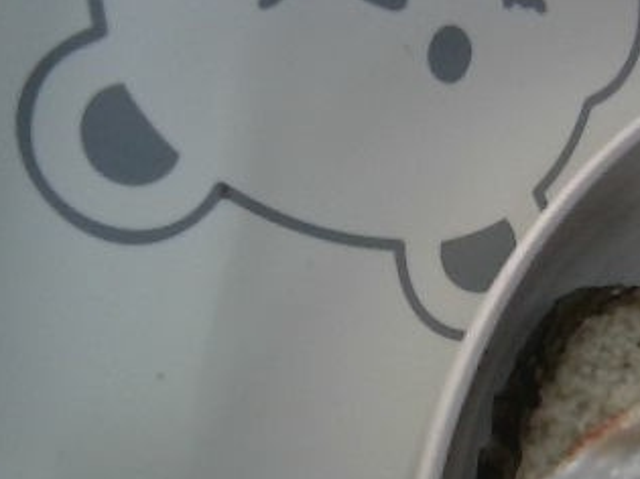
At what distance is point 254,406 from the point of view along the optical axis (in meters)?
0.182

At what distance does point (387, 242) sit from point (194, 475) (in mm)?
60

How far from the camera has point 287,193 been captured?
184mm

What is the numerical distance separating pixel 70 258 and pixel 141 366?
24 millimetres

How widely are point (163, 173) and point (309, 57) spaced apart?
0.119ft

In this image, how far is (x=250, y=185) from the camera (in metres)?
0.182

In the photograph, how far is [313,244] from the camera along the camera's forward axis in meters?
0.185

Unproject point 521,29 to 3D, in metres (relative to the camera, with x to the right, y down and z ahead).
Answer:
(0.041, -0.043, 0.196)

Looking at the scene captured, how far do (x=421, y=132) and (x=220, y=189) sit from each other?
0.042 m

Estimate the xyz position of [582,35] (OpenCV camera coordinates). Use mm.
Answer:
(55, -43, 200)

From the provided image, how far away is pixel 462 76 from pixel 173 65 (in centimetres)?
5.8

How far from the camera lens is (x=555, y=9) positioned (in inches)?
7.79

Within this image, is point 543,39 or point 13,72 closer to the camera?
point 13,72

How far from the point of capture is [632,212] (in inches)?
7.49

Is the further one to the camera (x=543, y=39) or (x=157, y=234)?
(x=543, y=39)

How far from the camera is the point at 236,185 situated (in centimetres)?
18.1

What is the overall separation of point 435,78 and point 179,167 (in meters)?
0.055

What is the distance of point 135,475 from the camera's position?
175 mm

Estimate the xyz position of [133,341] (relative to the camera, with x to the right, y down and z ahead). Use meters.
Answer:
(-0.035, 0.019, 0.175)

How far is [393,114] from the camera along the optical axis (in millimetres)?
189
